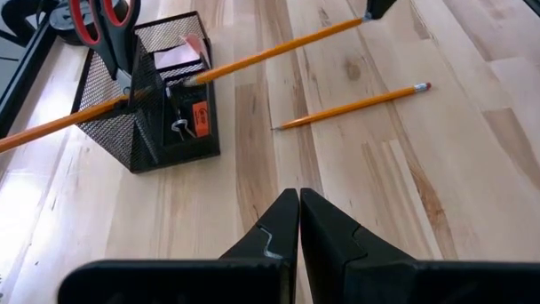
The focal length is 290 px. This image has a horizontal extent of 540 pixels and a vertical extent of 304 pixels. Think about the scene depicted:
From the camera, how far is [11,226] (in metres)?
0.325

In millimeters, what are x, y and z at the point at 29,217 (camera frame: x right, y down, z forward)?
(-270, 73, 327)

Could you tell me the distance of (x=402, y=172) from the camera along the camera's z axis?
0.931 ft

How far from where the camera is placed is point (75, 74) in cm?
44.9

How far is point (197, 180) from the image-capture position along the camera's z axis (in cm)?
31.7

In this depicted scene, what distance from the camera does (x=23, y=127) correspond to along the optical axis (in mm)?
405

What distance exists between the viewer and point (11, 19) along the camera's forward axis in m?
0.520

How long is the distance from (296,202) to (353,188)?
0.680ft

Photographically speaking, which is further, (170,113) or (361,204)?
(170,113)

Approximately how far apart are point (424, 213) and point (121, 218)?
0.304 meters

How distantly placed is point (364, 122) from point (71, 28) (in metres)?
0.483

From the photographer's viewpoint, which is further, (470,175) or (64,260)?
(64,260)

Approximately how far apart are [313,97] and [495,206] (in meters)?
0.214

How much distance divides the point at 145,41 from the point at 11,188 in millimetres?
253

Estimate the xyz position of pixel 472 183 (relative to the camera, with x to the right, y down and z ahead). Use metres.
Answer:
(0.192, 0.030, 0.266)

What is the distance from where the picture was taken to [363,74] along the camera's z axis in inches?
14.10

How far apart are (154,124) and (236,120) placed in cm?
9.4

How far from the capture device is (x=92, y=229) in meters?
0.306

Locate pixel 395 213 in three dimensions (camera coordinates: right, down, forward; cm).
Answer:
(11.7, 5.7, 26.4)

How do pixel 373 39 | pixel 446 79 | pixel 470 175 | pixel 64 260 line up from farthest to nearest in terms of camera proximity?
pixel 373 39
pixel 446 79
pixel 64 260
pixel 470 175

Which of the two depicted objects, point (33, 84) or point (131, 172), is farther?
point (33, 84)

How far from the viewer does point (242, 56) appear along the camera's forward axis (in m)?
0.412

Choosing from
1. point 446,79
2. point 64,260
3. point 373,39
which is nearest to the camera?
point 64,260
